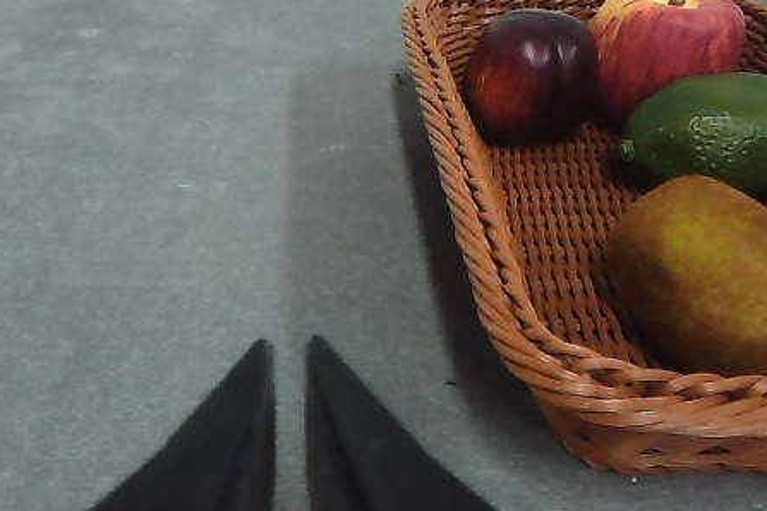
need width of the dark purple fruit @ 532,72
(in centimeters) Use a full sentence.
Side to side, the width of the dark purple fruit @ 532,72 is about 6.1 centimeters.
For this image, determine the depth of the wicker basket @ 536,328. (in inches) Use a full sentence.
From where the picture was taken, the wicker basket @ 536,328 is about 8.1 inches away.
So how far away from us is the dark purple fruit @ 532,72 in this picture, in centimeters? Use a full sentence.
From the viewpoint of this photo, the dark purple fruit @ 532,72 is 35.9 centimeters away.
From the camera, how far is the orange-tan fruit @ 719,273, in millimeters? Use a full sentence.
Looking through the camera, the orange-tan fruit @ 719,273 is about 246 millimeters away.
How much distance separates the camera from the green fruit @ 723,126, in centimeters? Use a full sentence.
The green fruit @ 723,126 appears at a camera distance of 31.9 centimeters.
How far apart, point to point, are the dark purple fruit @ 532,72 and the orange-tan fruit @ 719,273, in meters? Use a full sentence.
The straight-line distance between the dark purple fruit @ 532,72 and the orange-tan fruit @ 719,273 is 0.139 meters.
